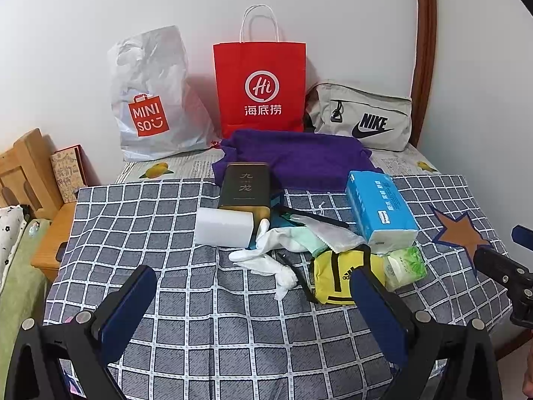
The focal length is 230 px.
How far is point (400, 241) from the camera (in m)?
0.305
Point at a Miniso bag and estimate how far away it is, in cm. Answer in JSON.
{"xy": [152, 94], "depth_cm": 43.3}
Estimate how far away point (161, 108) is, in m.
0.457
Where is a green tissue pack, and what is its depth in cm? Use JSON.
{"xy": [404, 267], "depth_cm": 27.4}
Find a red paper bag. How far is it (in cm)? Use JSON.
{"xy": [260, 87], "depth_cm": 53.3}
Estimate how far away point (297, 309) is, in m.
0.267
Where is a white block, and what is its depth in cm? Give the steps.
Pixel: (224, 228)
Opposite edges: (195, 225), (252, 231)
Size in pixels = sqrt((252 - 195)**2 + (231 - 225)**2) = 57 px
True size ~ 8.2 cm
Distance from the camera = focal length * true size / size in pixels = 230 * 8.2 / 57 = 33.1 cm
